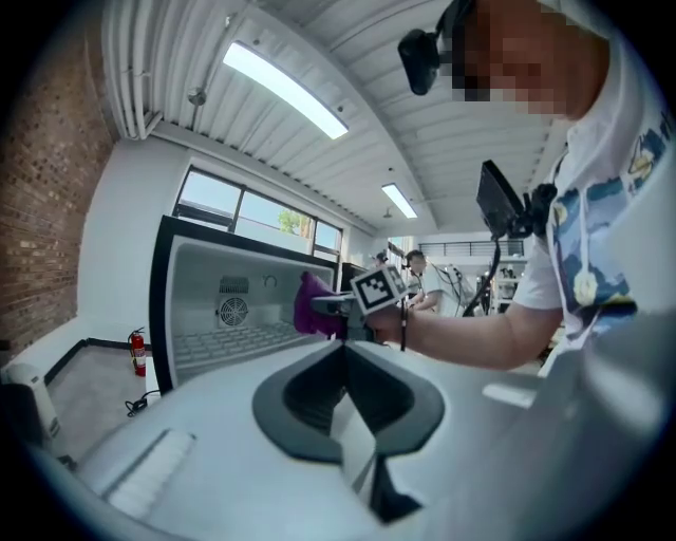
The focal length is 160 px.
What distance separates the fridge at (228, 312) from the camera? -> About 0.34 metres.
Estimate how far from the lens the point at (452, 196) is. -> Close to 2.18 metres.
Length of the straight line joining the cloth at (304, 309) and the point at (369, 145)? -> roughly 2.06 metres
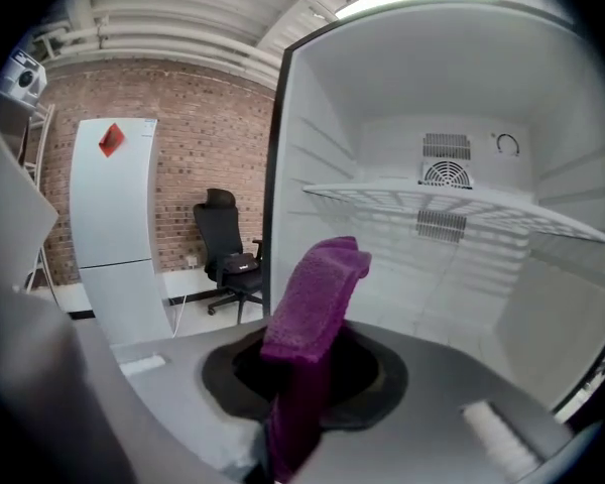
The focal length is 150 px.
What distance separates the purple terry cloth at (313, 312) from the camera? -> About 0.08 metres.
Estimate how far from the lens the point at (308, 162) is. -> Close to 0.18 metres.
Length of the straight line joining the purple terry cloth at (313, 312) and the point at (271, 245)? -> roughly 0.10 metres
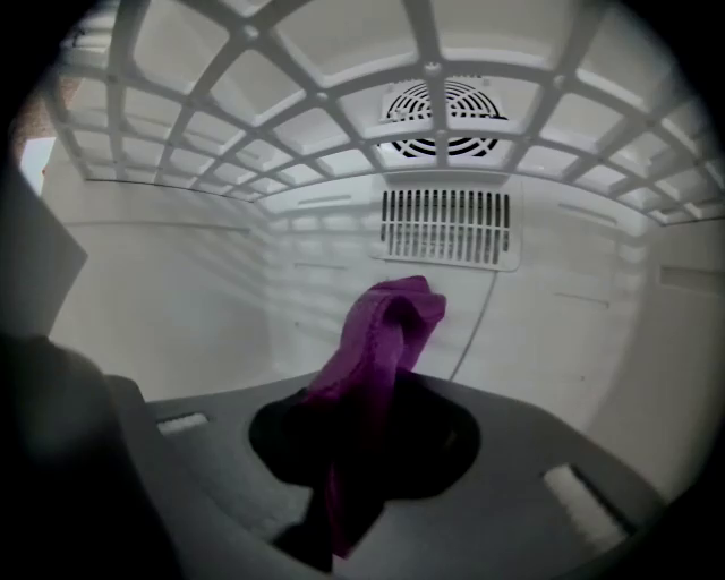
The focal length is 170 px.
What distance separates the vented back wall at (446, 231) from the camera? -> About 0.10 metres.
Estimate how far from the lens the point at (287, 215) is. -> Close to 0.15 metres.
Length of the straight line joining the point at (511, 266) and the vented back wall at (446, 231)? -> roughly 0.05 metres
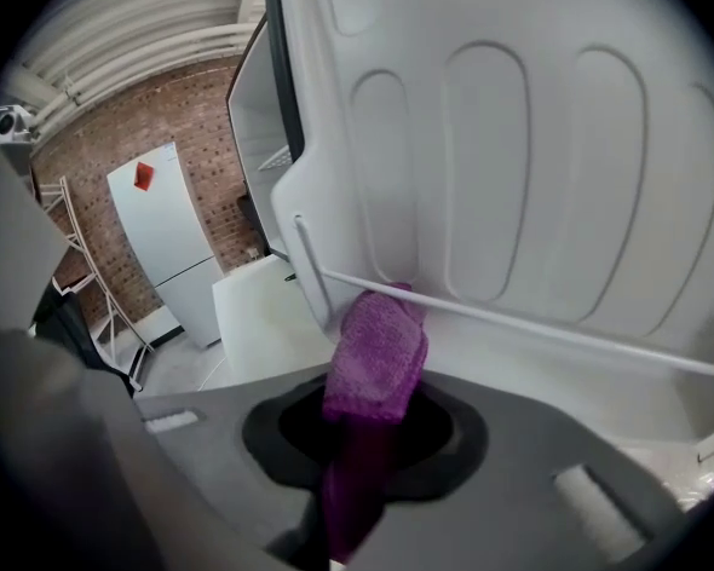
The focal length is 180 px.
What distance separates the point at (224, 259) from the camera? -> About 1.57 metres.
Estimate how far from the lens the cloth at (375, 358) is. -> Close to 0.08 metres.
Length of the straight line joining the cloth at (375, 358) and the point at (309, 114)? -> roughly 0.14 metres
